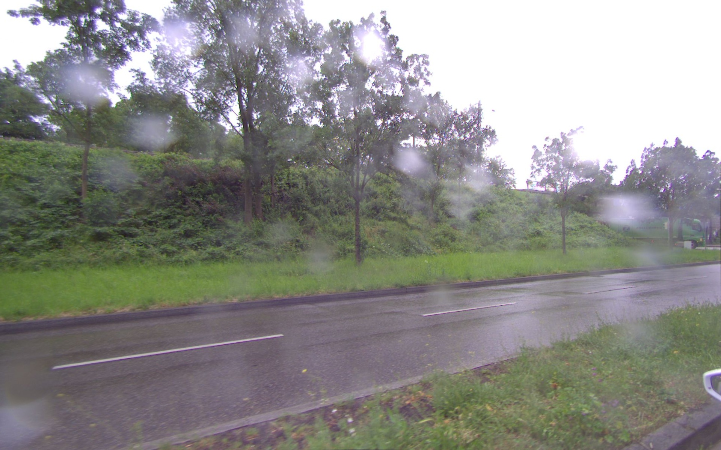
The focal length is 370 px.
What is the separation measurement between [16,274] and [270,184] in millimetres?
11854

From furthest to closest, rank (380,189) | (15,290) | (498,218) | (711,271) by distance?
(498,218) → (380,189) → (711,271) → (15,290)

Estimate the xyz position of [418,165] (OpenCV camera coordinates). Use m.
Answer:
(2.01, -2.15, 13.39)

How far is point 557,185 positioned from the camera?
24.6m

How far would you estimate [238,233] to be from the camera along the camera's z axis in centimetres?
1703

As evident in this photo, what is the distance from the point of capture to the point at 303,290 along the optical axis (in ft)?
32.3

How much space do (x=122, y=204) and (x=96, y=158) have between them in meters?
4.25

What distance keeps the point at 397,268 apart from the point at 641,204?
1040 inches

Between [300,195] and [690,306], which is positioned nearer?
[690,306]

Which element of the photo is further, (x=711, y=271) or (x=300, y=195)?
(x=300, y=195)

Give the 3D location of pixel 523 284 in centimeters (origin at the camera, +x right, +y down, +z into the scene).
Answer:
(645, 222, 1492)

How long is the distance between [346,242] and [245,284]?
358 inches

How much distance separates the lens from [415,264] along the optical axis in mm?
15811

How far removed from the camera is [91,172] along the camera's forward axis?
18220 millimetres

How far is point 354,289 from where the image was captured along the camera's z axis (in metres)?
10.5

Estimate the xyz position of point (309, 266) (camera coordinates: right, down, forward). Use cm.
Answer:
(-202, 141, 1384)

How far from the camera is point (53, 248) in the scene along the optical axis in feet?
41.9

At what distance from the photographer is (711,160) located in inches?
1136

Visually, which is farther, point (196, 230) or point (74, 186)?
point (74, 186)

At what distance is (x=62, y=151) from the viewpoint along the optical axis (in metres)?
19.3

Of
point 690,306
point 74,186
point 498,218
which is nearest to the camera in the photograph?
point 690,306

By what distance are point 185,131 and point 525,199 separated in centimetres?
3131

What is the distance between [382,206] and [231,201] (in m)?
9.21
